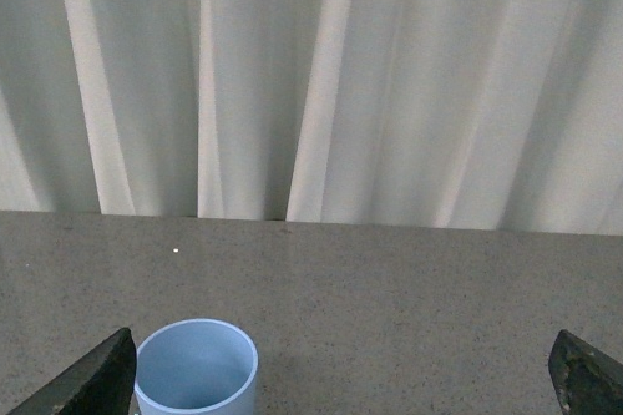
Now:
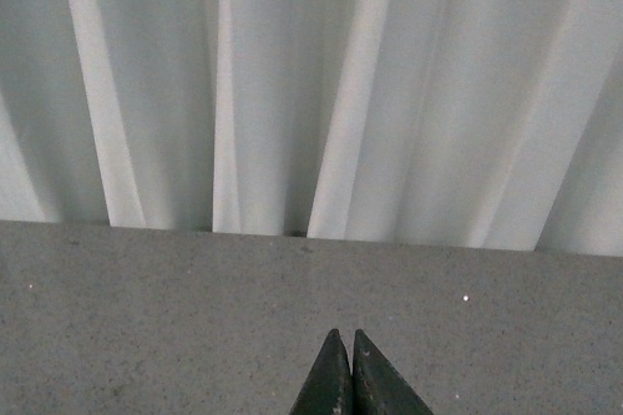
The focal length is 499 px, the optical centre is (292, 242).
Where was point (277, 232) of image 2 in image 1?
[258, 216]
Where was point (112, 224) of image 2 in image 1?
[103, 212]
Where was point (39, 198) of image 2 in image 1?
[34, 188]
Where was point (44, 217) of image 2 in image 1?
[38, 206]
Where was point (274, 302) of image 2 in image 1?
[255, 274]
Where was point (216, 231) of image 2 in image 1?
[201, 216]
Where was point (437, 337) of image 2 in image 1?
[405, 301]
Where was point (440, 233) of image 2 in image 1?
[409, 216]
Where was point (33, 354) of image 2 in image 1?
[31, 320]
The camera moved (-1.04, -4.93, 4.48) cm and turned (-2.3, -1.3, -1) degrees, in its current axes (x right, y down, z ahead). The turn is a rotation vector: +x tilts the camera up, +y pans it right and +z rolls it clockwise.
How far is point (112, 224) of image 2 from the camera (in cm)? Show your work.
In image 1: (103, 212)
Lens distortion: small
Corrected for the turn = (103, 212) rotated by (2.3, 1.3, 1) degrees = (116, 189)
Disparity in y = 189 − 224 = -35 px
Pixels from centre = 189 − 242 = -53 px
Depth = (focal length × move down − pixels from centre × move ahead) ÷ disparity = (499 × (-4.93) − (-53) × 4.48) ÷ (-35) = (-2460.07 − (-237.44)) ÷ (-35) = -2222.63 ÷ (-35) = 63.5 cm
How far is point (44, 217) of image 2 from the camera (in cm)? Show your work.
In image 1: (38, 206)
Lens distortion: small
Corrected for the turn = (38, 206) rotated by (2.3, 1.3, 1) degrees = (52, 182)
Disparity in y = 182 − 217 = -35 px
Pixels from centre = 182 − 242 = -60 px
Depth = (focal length × move down − pixels from centre × move ahead) ÷ disparity = (499 × (-4.93) − (-60) × 4.48) ÷ (-35) = (-2460.07 − (-268.8)) ÷ (-35) = -2191.27 ÷ (-35) = 62.6 cm
